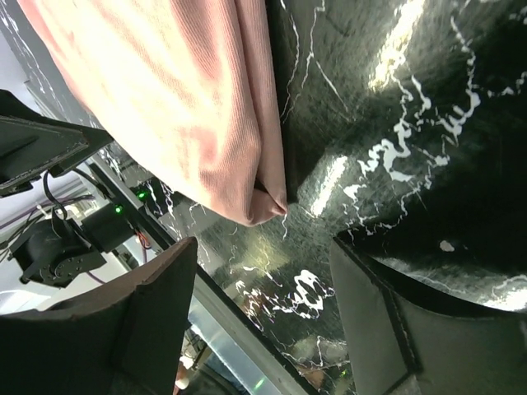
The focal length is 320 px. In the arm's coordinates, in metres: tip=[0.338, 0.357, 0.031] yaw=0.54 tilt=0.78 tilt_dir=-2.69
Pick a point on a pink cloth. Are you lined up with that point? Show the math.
Pink cloth: pixel (173, 74)
Going straight down, the gripper lands at: (297, 214)
Offset right in the image ≈ -0.051 m
Offset up in the image ≈ 0.063 m
Image right, in the arm's axes = (cos(yaw), sin(yaw)) = (cos(0.54), sin(0.54)) = (0.858, 0.514)
Image up, in the arm's axes = (-sin(yaw), cos(yaw)) = (-0.514, 0.858)
Move = offset right * image right + offset up * image up = -0.051 * (0.858, 0.514) + 0.063 * (-0.514, 0.858) = (-0.076, 0.028) m
New position = tip + move = (0.338, 0.357) + (-0.076, 0.028) = (0.262, 0.385) m
Distance to move = sqrt((-0.076)^2 + 0.028^2) = 0.081 m
Lined up (within 0.02 m)? 0.081 >= 0.02, so no
